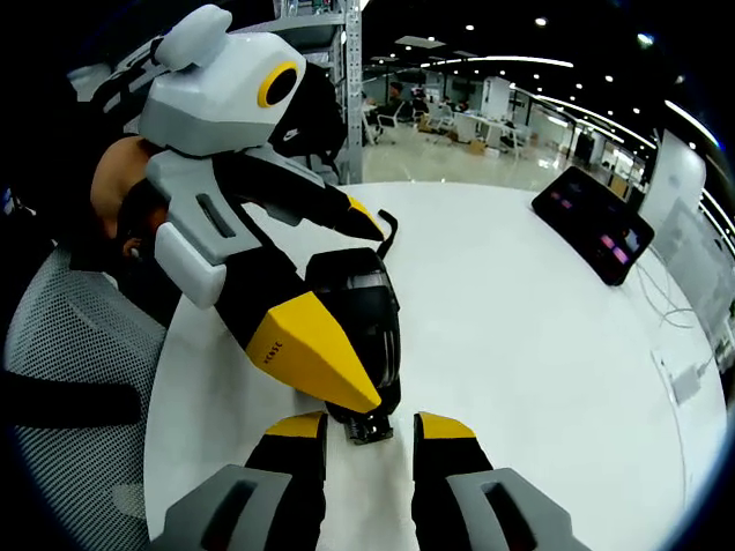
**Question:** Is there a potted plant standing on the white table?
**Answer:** No, there is no potted plant on the table.

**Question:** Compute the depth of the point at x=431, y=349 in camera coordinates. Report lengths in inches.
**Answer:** Close to 7.1 inches.

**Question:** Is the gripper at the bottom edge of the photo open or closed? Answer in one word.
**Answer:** Open

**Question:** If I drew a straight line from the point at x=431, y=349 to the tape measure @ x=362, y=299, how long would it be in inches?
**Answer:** Somewhere around 4.0 inches.

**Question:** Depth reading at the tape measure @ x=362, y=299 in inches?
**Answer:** It's about 4.3 inches away.

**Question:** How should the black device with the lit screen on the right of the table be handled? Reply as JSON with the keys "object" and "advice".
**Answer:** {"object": "black device with a lit screen", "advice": "Hold it gently by its edges and avoid pressing on or scratching the screen."}

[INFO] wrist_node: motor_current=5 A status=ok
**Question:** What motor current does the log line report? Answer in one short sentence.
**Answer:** The log line reports a motor current of 5 A.

